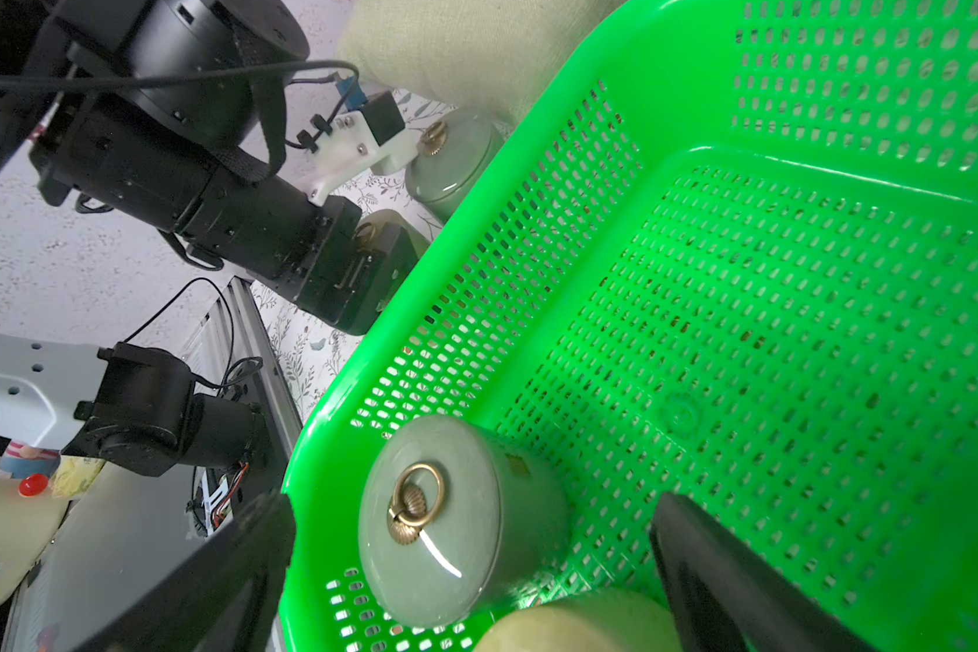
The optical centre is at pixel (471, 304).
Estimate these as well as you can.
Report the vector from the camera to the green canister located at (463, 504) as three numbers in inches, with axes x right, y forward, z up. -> (-0.1, 6.4, -3.1)
